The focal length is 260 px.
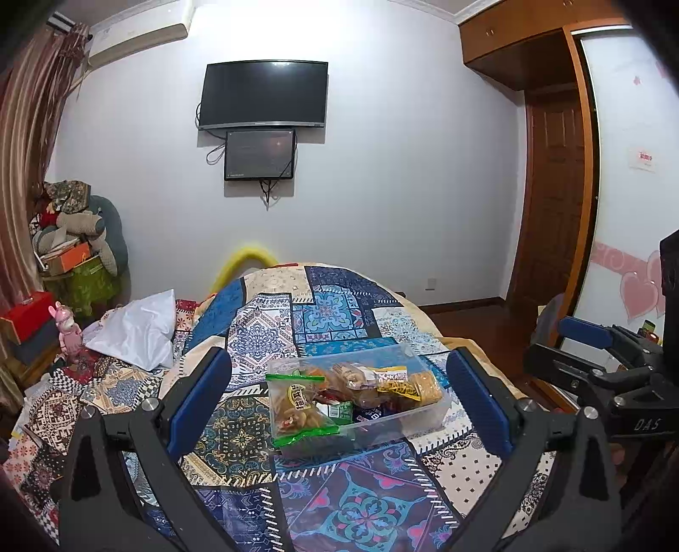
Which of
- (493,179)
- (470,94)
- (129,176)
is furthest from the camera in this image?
(493,179)

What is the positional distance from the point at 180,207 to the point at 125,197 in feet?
1.405

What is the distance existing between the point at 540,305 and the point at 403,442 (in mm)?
2010

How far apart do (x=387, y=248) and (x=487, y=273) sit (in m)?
1.029

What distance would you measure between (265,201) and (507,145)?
194.4cm

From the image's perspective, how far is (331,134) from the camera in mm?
1373

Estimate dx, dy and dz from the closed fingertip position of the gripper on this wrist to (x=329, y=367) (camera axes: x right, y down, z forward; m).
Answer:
(-0.017, 0.126, 0.300)

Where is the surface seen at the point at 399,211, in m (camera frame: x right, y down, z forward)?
(0.385, -0.410, 1.633)

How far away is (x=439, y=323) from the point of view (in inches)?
72.81

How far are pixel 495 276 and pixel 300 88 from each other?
2118mm

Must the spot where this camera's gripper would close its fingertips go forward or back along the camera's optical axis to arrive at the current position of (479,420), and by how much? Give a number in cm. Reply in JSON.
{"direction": "back", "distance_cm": 5.4}

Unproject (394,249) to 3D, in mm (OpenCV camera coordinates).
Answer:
(364, -165, 1723)

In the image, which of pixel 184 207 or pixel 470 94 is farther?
pixel 470 94

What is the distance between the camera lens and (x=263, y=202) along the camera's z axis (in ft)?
4.678

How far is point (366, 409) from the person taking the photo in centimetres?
34.7

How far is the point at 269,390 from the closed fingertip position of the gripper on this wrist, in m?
0.267

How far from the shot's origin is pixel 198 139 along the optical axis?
1200mm

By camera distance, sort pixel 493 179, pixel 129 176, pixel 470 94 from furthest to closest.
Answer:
pixel 493 179, pixel 470 94, pixel 129 176

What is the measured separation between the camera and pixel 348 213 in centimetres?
156.6

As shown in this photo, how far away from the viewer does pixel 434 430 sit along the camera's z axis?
0.346 metres

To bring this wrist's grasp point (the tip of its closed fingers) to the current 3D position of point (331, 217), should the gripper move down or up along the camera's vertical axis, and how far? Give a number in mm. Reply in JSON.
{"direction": "up", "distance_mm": 378}

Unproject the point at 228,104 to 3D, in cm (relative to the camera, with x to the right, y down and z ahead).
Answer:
(-60.8, -93.1, 111.7)

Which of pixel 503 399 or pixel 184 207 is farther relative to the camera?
pixel 184 207

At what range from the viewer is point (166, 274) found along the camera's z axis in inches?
55.32

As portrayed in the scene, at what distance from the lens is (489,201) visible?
5.816 ft

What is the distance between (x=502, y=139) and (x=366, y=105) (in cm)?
119.4

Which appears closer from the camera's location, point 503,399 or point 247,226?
point 503,399
